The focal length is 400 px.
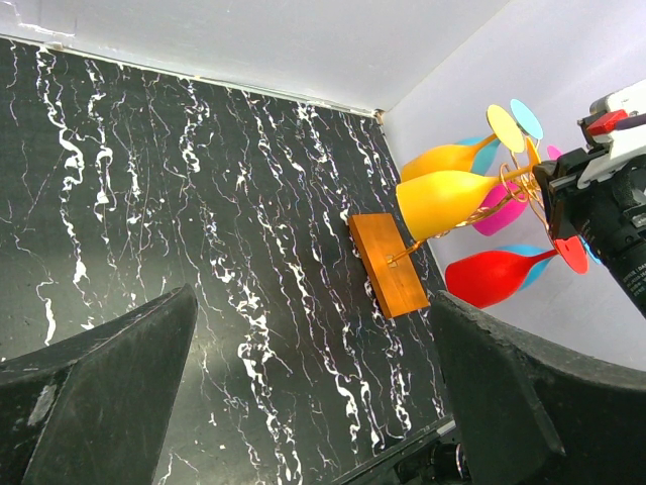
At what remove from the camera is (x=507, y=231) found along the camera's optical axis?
826 mm

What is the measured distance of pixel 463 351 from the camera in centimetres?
11.4

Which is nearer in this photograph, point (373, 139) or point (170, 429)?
point (170, 429)

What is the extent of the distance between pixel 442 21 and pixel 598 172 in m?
0.659

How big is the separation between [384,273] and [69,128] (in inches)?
22.18

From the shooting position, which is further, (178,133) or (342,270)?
(342,270)

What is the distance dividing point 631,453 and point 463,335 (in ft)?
0.189

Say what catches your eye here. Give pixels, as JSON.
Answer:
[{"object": "wine glass rack", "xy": [389, 265]}, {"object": "red glass", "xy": [496, 275]}]

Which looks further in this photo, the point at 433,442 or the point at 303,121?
the point at 303,121

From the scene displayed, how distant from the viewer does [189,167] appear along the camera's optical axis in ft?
2.070

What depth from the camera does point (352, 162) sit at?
2.927 feet

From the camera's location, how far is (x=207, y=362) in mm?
517

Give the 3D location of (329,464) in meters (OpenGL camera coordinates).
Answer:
(0.020, -0.308, -0.554)

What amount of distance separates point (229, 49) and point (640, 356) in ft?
2.959

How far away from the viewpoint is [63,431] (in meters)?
0.072

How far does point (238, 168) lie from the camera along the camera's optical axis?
0.689 m

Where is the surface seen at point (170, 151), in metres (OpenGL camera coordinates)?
(-0.230, 0.149, -0.622)

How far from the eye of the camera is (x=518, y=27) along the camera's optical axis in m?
0.799
